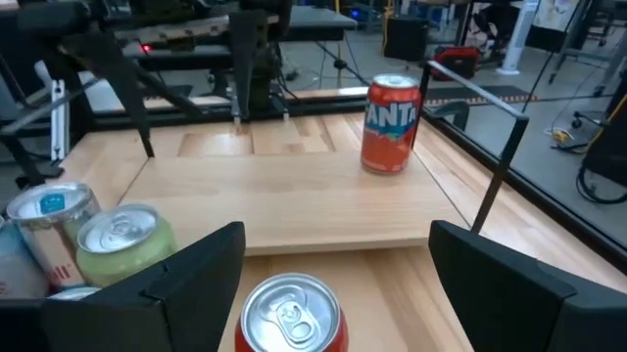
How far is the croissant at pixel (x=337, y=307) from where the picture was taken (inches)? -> not in frame
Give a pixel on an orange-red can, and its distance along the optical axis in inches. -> (x=391, y=124), 15.3 in
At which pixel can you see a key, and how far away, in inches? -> not in the image
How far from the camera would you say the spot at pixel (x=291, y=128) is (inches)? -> 26.3
